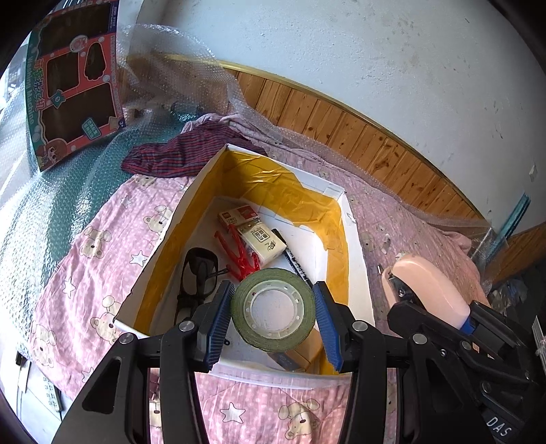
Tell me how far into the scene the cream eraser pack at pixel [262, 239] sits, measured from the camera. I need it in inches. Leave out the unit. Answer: 13.4
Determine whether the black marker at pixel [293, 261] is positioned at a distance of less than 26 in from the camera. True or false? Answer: True.
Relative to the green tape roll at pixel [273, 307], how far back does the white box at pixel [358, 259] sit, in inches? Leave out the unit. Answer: 5.2
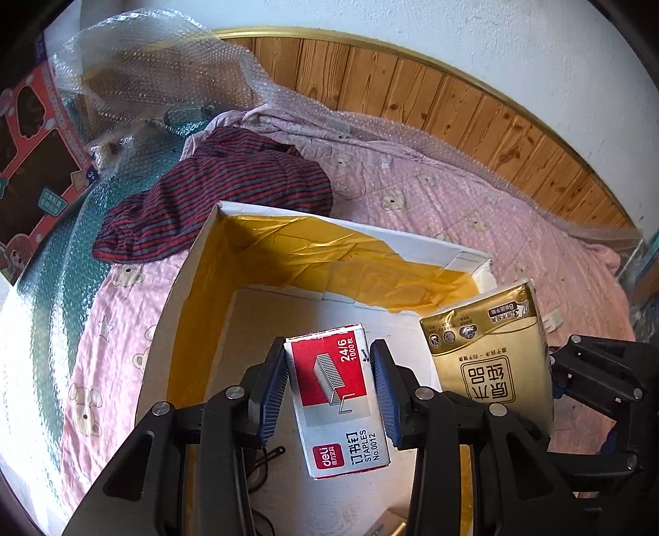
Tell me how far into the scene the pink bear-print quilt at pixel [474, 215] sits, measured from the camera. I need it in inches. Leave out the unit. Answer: 16.8
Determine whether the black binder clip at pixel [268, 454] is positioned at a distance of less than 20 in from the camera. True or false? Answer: True.
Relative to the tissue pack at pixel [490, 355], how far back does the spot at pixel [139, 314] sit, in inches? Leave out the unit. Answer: 5.5
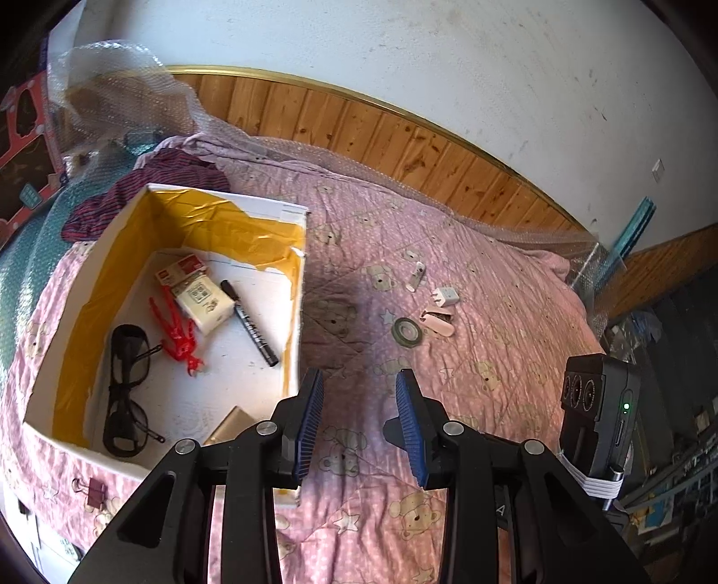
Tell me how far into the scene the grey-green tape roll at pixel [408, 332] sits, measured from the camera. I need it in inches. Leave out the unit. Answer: 16.5
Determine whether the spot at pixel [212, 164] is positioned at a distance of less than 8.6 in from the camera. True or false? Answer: False.
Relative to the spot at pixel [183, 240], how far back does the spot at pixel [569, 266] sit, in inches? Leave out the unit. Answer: 20.1
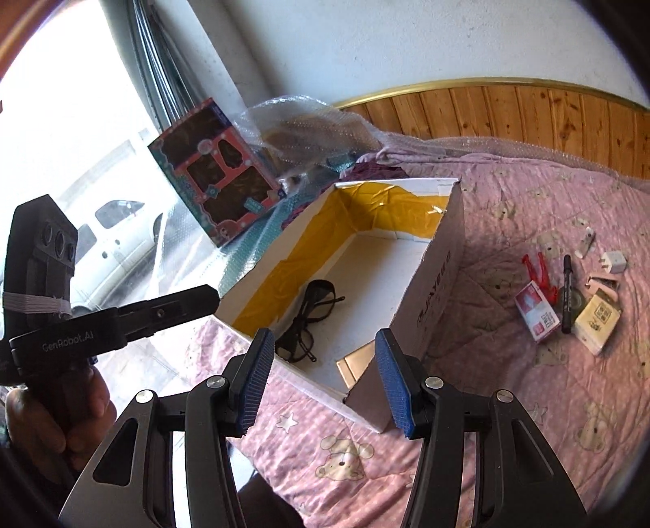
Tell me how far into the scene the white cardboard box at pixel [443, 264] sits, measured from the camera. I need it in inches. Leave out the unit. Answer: 10.0
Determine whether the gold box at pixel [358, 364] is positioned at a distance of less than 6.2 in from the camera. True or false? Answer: False.
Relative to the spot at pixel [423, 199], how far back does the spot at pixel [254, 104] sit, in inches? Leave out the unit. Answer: 16.7
